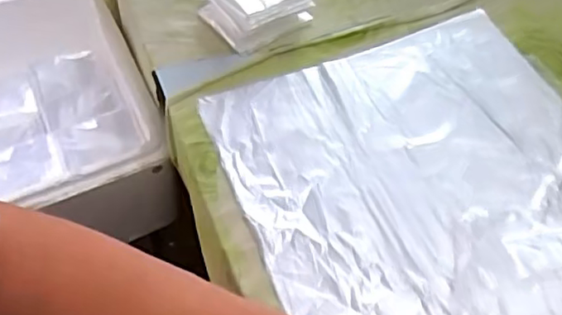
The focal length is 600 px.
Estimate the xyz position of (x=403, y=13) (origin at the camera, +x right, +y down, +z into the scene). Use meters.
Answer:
(0.125, -0.147, 0.601)

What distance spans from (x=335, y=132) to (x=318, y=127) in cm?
1.5

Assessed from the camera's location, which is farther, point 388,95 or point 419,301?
point 388,95

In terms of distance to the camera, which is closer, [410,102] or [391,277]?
[391,277]

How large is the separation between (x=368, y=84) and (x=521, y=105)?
0.450 feet

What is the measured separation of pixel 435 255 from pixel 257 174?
0.149 m

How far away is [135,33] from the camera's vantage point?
0.591 metres

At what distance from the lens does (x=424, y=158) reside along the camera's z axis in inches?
19.95

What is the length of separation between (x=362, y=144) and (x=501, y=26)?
7.99 inches

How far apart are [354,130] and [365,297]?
0.145m

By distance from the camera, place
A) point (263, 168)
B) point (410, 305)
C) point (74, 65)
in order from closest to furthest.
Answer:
point (410, 305)
point (263, 168)
point (74, 65)

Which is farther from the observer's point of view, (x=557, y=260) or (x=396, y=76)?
(x=396, y=76)

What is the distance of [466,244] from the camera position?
45.4cm

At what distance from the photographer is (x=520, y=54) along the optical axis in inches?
22.55

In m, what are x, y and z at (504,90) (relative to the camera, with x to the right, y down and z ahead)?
(0.205, -0.063, 0.554)

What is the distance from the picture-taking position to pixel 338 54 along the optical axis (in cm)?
56.9

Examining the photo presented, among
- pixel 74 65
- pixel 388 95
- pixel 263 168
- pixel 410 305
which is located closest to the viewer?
pixel 410 305

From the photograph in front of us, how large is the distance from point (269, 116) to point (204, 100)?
0.198 ft

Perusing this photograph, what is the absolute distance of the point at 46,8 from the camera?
683mm

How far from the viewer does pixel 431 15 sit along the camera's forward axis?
0.599 meters

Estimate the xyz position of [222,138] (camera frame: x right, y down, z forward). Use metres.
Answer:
(-0.049, -0.017, 0.506)

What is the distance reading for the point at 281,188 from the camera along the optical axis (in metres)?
0.487

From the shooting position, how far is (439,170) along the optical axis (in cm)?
50.0
